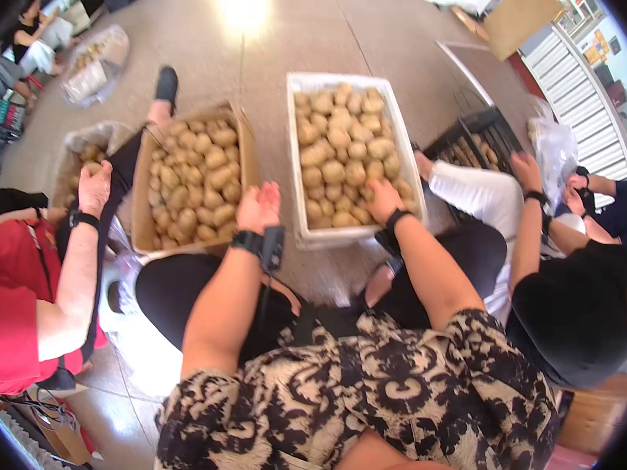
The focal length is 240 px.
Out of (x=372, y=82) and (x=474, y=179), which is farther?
(x=372, y=82)

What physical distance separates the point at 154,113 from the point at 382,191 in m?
0.81

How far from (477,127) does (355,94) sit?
0.66m

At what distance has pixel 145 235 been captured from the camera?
58.0 centimetres

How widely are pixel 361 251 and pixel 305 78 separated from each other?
22.59 inches

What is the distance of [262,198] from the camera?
0.51 meters

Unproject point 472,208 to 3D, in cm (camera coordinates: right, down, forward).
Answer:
(45.1, -7.3, 57.7)

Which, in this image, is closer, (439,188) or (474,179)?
(474,179)

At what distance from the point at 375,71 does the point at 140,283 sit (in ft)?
4.11

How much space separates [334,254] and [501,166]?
84.3 cm

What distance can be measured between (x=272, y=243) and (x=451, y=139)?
2.387ft

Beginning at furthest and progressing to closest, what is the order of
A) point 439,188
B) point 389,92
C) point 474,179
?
point 439,188 → point 389,92 → point 474,179

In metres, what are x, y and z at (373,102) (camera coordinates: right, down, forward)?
(0.176, -0.380, 0.606)

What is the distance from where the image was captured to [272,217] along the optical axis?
45.4 centimetres

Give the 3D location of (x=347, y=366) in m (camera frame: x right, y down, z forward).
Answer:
(0.037, 0.142, 0.232)

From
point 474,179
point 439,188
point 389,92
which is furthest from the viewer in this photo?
point 439,188

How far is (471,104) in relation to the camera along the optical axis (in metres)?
1.00

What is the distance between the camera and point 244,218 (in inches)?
16.74

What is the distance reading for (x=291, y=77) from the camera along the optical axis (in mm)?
578

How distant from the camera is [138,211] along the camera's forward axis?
54.8 cm

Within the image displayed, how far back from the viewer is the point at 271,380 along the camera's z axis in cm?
21.7

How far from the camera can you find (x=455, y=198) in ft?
2.07
